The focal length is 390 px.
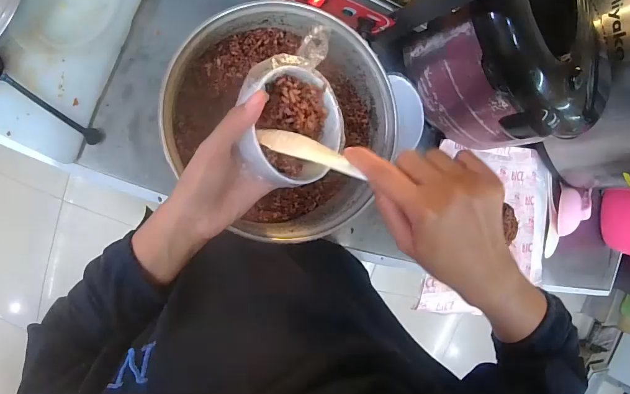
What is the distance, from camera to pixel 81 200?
45.28 inches

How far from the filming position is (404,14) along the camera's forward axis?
0.41 m

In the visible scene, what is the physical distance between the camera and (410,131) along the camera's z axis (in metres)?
0.51

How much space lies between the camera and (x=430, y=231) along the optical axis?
0.24m

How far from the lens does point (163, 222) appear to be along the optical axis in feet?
0.93

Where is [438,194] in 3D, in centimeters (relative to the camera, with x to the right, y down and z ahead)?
(8.0, 0.1, 23.8)

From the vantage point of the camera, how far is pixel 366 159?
10.59 inches

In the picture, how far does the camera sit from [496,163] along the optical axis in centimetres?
59.5

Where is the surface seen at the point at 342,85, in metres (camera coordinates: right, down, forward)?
(0.034, -0.126, 0.426)

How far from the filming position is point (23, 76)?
1.151 feet

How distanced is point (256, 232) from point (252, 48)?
20.2 centimetres

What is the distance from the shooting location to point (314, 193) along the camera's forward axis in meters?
0.46

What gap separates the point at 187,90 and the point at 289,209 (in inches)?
6.89

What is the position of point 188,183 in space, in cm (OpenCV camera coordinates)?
(-9.2, -0.9, 27.2)

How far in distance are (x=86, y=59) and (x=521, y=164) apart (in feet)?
2.26
